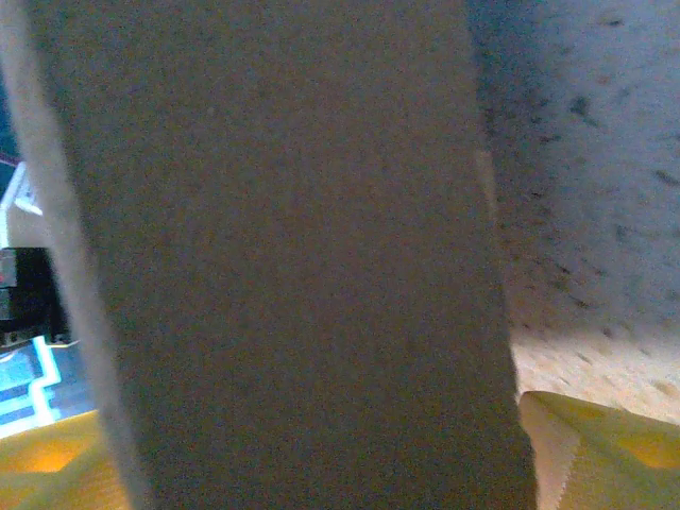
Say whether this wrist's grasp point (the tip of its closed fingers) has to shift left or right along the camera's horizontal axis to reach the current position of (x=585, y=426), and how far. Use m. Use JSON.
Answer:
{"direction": "right", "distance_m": 0.041}

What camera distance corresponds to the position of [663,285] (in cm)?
7.7

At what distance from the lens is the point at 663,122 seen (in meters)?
0.072

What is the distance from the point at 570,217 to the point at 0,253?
0.991 feet

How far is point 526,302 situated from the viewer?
0.339 feet

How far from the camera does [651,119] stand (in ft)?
0.239

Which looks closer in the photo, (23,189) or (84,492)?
(84,492)

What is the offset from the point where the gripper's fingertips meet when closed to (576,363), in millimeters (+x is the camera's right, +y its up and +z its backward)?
(53, 10, -2)

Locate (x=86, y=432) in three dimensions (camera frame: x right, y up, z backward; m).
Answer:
(-0.045, -0.030, -0.072)

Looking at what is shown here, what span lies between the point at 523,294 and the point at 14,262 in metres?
0.286

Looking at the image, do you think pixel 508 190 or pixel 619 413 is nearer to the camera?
pixel 619 413

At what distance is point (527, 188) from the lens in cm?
9.7

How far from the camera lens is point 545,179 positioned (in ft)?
0.303

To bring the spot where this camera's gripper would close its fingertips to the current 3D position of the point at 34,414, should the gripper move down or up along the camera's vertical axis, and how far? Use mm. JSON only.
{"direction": "down", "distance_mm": 237}

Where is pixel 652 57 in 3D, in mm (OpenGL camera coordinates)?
(54, 35, -71)

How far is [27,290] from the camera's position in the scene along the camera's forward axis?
0.260m

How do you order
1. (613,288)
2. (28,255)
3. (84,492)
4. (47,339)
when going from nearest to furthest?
(84,492) < (613,288) < (28,255) < (47,339)

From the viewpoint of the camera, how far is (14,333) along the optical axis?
261 millimetres

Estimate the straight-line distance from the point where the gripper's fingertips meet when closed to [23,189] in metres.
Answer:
0.293

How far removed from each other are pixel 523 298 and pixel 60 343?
306mm

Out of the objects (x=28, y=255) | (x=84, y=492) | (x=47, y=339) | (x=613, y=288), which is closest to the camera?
(x=84, y=492)

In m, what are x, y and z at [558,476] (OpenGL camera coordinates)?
(0.040, -0.040, -0.076)

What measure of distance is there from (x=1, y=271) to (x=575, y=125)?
30.5 cm

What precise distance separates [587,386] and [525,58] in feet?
0.245

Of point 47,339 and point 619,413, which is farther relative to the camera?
point 47,339

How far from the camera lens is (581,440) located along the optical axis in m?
0.068

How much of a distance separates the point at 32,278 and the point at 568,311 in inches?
11.89
